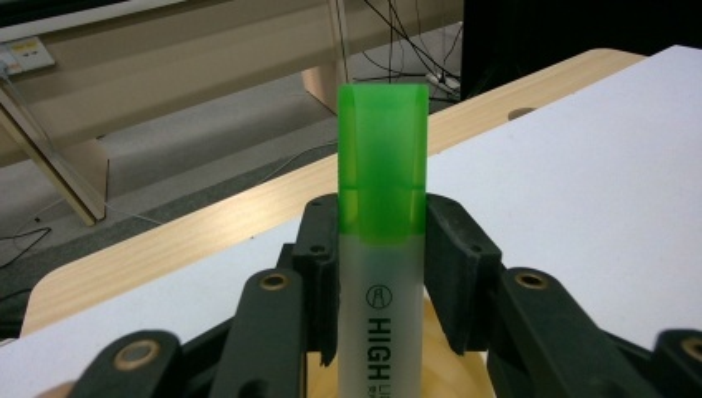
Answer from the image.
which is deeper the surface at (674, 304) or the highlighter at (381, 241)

The more distant is the surface at (674, 304).

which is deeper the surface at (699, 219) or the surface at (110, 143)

The more distant is the surface at (110, 143).

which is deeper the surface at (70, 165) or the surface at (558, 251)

The more distant is the surface at (70, 165).

